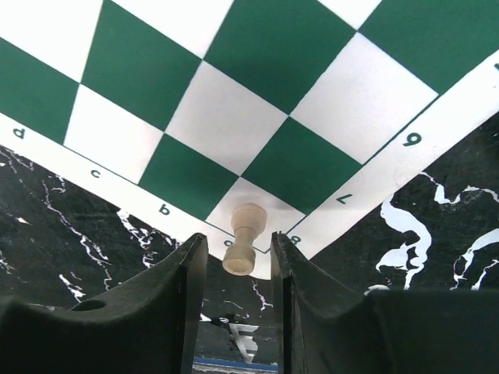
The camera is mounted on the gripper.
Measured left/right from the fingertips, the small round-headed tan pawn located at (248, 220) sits 0.5 cm to the right.
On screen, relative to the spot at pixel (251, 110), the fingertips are lower.
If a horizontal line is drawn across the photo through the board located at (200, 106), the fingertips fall below it.
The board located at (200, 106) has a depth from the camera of 13.7 cm.
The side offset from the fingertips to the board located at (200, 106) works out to 1.3 cm to the left.
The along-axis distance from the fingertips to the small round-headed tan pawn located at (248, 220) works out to 1.4 cm.
